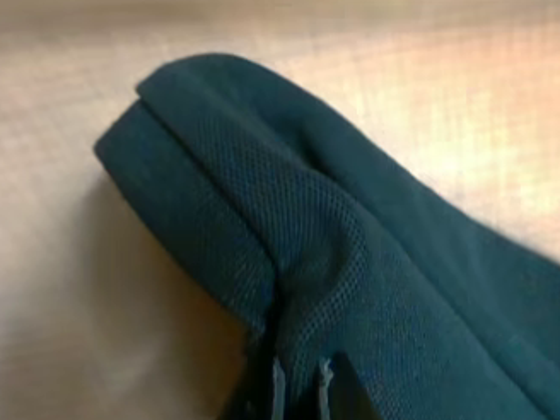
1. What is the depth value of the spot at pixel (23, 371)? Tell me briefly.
Close to 158 mm.
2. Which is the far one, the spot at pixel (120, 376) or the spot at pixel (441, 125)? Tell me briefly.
The spot at pixel (441, 125) is further.
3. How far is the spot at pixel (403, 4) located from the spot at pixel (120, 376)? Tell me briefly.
It comes to 157 mm.
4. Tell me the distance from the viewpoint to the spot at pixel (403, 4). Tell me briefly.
Maybe 199 mm.
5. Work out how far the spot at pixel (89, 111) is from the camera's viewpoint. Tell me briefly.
The spot at pixel (89, 111) sits about 175 mm away.
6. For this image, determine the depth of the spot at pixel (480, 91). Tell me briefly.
197 mm.
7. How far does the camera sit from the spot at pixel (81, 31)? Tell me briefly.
Close to 179 mm.
